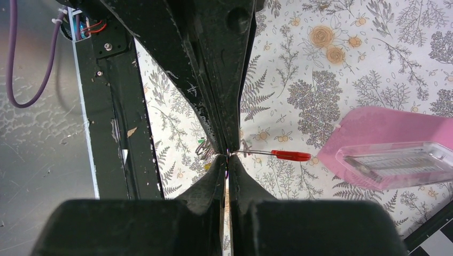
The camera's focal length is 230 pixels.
how far is the floral printed table cover @ x=348, y=54 off the gripper centerline, left or right in inches? Format: JSON Positive means right. -> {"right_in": 8.0}
At what distance from the camera does the floral printed table cover @ x=348, y=54 appear in inches? Format: JSON -> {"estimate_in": 15.3}
